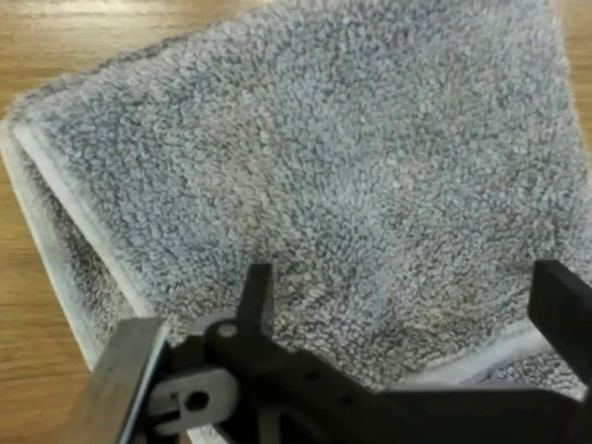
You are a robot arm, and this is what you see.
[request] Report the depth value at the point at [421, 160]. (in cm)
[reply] 16.7cm from the camera.
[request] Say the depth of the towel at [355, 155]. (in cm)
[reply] I'd say 16.4cm.
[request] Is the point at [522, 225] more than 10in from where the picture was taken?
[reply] No.
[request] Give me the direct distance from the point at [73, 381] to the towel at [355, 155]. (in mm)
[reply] It's about 131mm.
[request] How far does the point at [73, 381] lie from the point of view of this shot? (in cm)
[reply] It's 17.9cm away.
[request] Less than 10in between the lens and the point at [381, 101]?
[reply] Yes.
